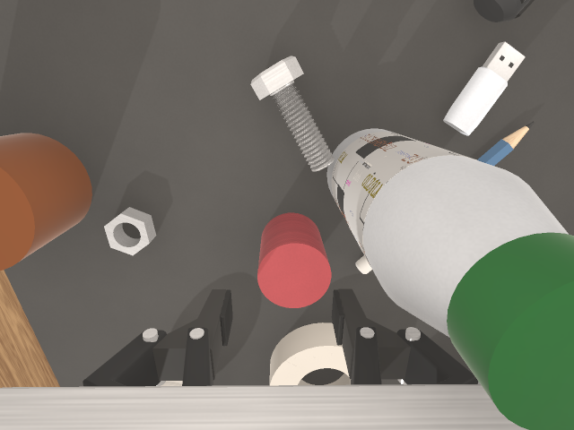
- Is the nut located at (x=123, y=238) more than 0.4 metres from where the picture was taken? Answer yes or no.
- No
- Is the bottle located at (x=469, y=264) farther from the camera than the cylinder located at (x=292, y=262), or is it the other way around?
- The cylinder
